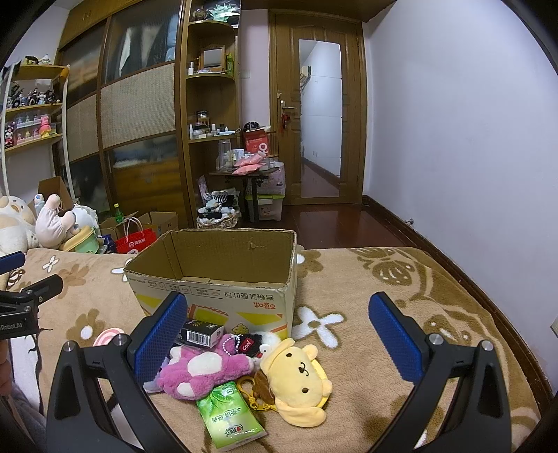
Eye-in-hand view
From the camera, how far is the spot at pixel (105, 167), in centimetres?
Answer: 114.7 cm
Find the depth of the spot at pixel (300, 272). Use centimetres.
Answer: 41.5 cm
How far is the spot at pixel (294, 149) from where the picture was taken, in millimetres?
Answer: 1832 mm
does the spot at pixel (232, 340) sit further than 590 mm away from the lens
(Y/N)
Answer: N
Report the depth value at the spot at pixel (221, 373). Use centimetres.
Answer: 19.6 cm
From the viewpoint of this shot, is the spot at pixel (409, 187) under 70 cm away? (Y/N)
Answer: N
